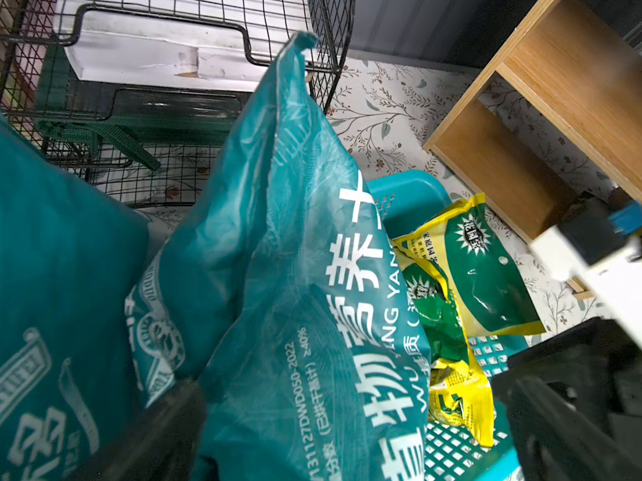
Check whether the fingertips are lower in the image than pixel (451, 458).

No.

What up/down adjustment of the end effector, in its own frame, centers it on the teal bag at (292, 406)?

3.5 cm down.

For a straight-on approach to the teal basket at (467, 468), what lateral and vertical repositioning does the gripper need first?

9.5 cm to the right, then 21.0 cm down.

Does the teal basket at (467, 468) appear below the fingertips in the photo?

Yes.

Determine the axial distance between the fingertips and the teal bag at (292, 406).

2.0 cm.

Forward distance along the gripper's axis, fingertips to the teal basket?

8.7 cm.

